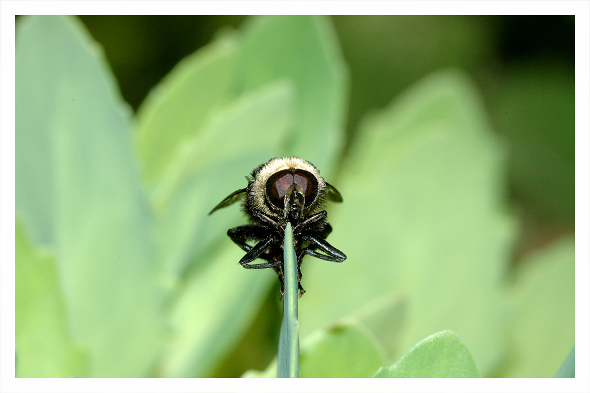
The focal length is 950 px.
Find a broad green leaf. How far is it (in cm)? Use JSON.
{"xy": [87, 195], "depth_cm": 10.5}
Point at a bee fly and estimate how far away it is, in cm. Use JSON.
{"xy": [281, 208], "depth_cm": 9.6}
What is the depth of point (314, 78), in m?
0.117
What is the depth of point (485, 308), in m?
0.121
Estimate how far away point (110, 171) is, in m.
0.104
